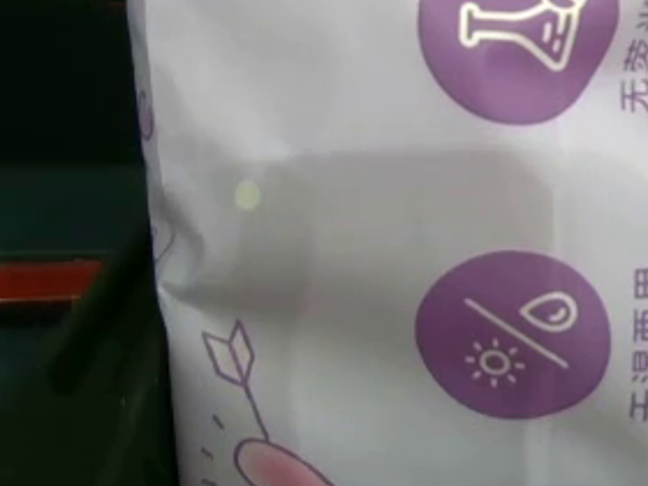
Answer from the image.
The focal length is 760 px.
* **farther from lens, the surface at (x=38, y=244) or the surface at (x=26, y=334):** The surface at (x=26, y=334).
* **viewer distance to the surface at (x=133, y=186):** 758 mm.
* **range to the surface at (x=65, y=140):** 756 mm.
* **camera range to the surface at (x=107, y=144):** 764 mm.
